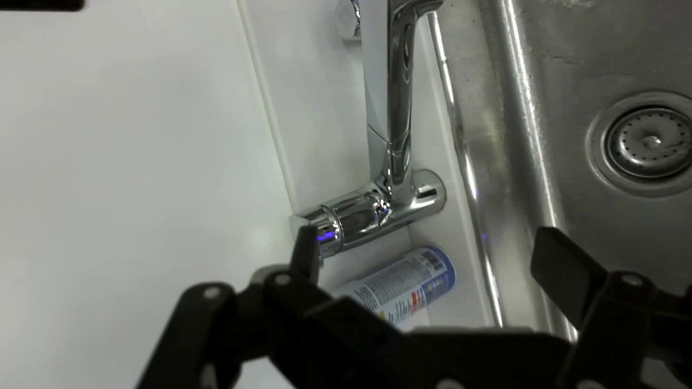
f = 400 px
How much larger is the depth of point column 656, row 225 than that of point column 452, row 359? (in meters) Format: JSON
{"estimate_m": 0.358}
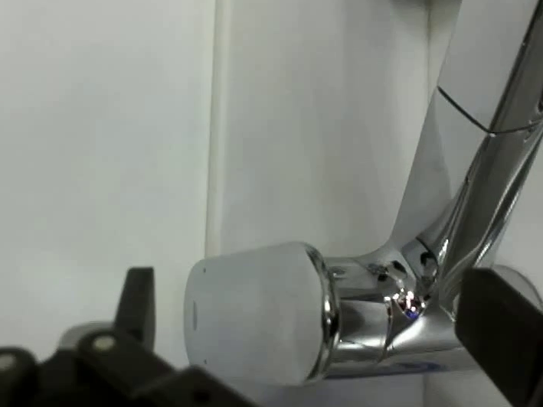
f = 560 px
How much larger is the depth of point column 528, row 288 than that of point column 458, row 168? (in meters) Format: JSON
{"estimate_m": 0.099}
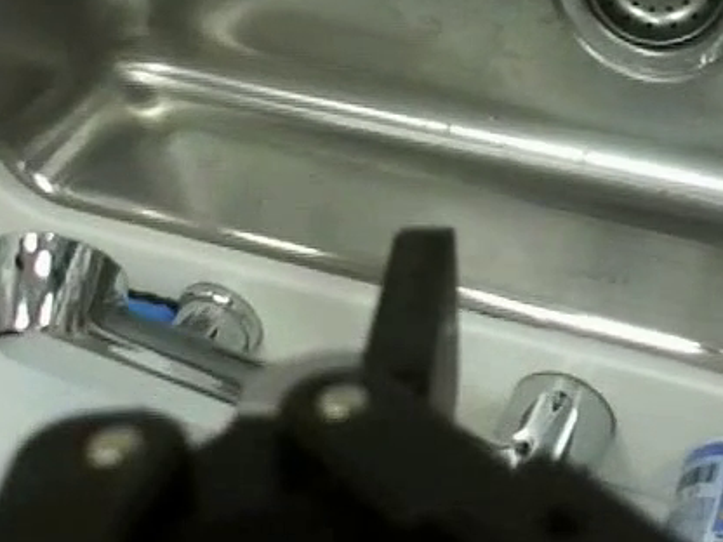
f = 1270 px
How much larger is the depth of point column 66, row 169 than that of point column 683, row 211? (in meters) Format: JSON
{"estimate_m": 0.110}
